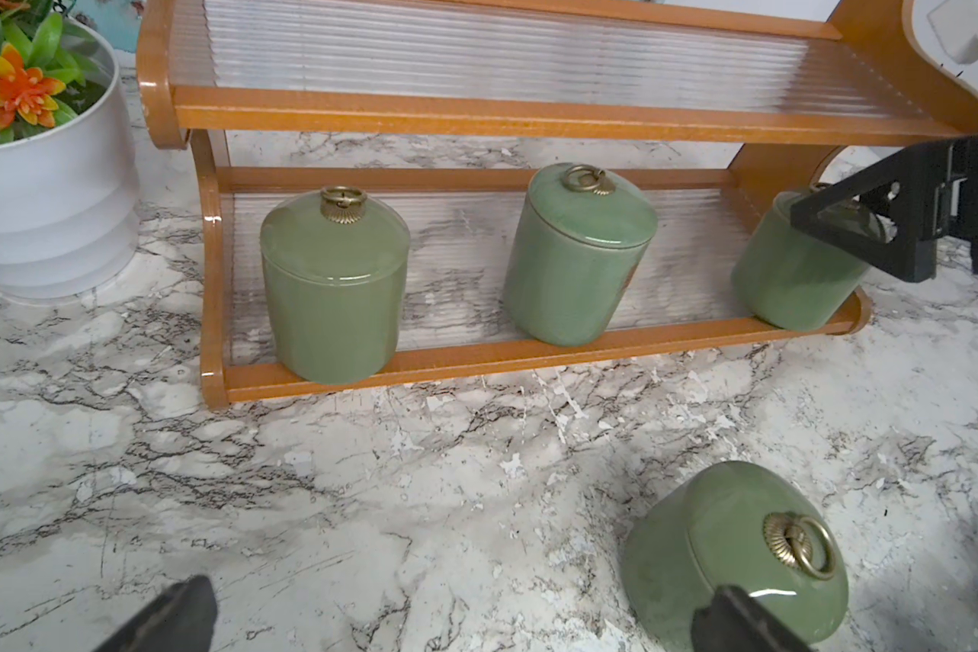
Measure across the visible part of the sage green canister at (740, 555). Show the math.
Actual span ≈ 9.9 cm
Edges: (622, 572), (835, 542)
Apparent span = sqrt((835 - 622)^2 + (572 - 542)^2) = 215 px
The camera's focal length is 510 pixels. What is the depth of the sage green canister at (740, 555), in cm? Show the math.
Depth = focal length * actual span / apparent span = 510 * 9.9 / 215 = 23.5 cm
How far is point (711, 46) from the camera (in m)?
0.355
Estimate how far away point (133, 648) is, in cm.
7.3
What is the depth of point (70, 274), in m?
0.305
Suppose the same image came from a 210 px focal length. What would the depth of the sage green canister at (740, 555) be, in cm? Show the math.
Depth = focal length * actual span / apparent span = 210 * 9.9 / 215 = 9.7 cm
